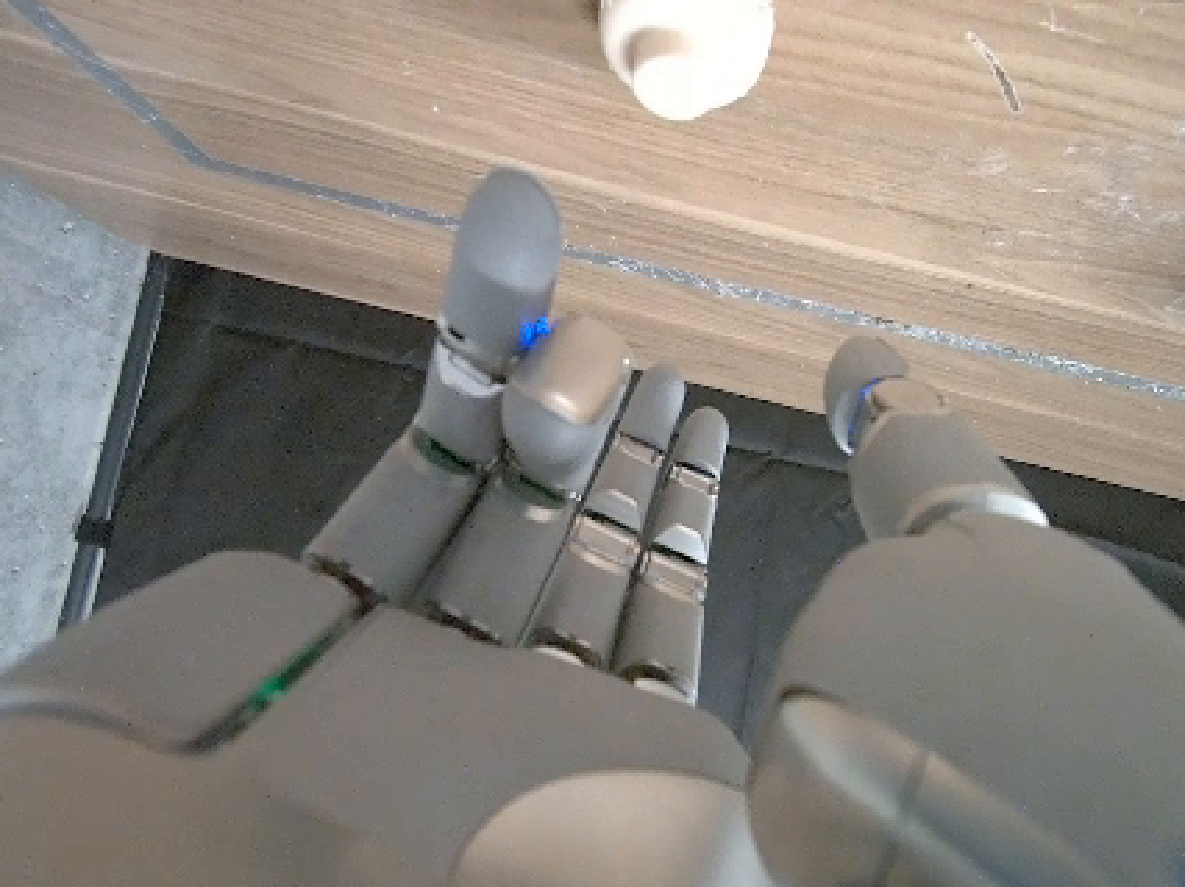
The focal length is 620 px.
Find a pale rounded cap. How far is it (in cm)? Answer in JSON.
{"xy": [688, 29], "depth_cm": 16.5}
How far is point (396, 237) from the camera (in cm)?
41.5
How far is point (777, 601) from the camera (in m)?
0.619
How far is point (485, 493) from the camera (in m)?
0.109
